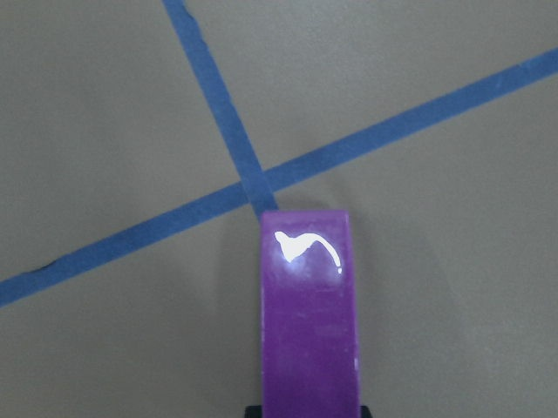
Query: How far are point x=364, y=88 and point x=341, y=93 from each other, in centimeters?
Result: 1.0 centimeters
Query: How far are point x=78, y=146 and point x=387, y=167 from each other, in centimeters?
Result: 13.1 centimeters
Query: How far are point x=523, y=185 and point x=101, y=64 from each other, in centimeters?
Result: 18.5 centimeters
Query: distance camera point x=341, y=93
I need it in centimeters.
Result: 17.1 centimeters
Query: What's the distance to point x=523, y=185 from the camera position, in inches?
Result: 6.6 inches
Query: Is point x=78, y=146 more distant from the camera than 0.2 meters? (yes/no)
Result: No
